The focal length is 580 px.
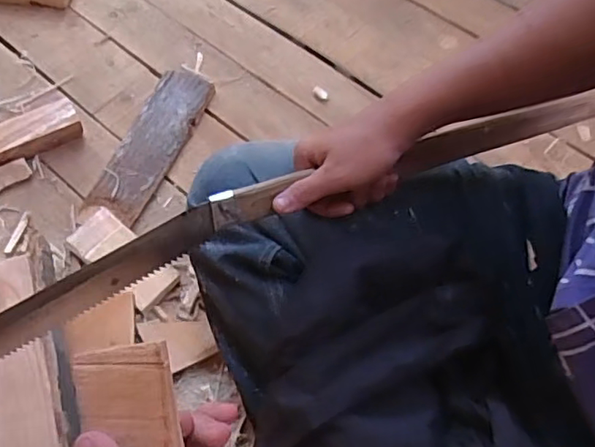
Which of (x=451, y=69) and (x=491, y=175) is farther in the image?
(x=491, y=175)

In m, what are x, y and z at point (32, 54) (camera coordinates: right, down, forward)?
(-0.383, -0.244, 0.837)

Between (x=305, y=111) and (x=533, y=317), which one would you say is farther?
(x=305, y=111)

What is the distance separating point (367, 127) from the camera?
44.2 centimetres

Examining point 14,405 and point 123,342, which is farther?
point 123,342

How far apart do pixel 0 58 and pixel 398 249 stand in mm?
690

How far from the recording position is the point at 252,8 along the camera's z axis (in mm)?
904

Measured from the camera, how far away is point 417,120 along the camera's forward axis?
17.08 inches

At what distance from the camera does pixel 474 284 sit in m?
0.449

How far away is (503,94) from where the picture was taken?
1.417 ft

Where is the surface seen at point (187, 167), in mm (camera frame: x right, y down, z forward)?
(-141, -71, 741)

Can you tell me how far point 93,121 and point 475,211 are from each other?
521 millimetres

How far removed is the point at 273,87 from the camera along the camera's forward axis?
0.812 meters

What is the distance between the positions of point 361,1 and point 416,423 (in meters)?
0.702

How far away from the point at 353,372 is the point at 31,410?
0.299 m

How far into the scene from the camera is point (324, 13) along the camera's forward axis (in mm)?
890

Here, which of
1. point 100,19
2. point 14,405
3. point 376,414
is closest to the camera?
point 376,414

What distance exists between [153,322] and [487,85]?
1.342 ft

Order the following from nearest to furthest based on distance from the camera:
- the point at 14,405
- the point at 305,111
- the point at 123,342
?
the point at 14,405
the point at 123,342
the point at 305,111

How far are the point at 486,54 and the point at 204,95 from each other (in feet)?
1.510

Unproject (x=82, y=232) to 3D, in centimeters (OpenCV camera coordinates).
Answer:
(-24.8, 1.0, 66.4)

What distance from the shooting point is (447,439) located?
41.2 cm

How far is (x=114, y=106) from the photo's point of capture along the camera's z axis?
2.610 feet
